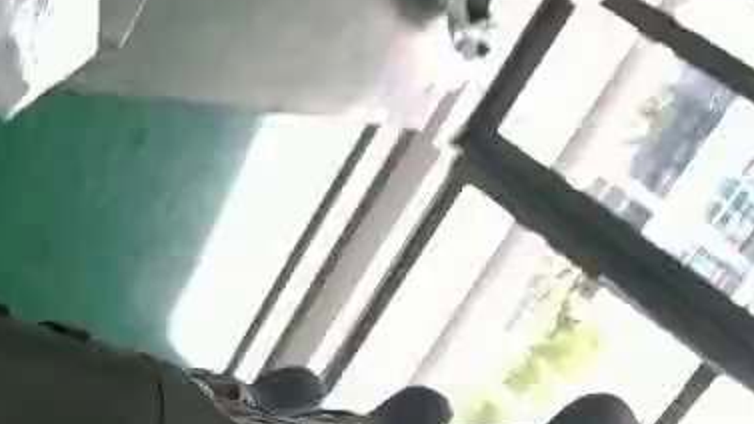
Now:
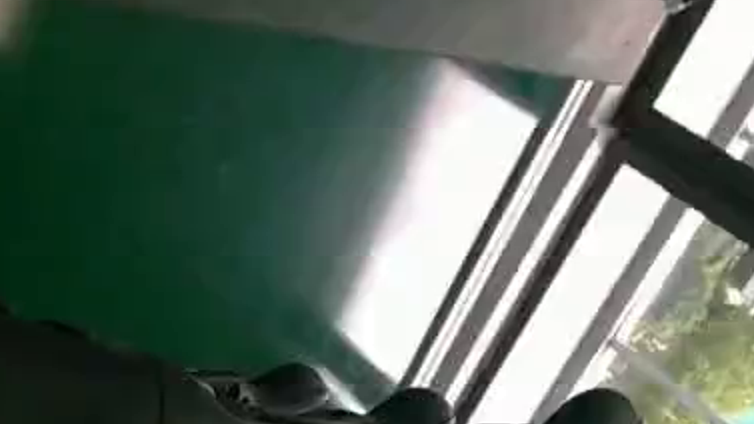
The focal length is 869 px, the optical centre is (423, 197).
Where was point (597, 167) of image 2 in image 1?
[442, 185]
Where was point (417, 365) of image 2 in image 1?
hidden
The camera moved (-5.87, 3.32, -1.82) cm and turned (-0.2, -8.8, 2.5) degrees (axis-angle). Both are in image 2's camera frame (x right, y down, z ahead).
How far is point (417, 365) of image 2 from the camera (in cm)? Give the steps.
Match in image 1: hidden, so can't triangulate
Estimated depth ≈ 93.8 cm
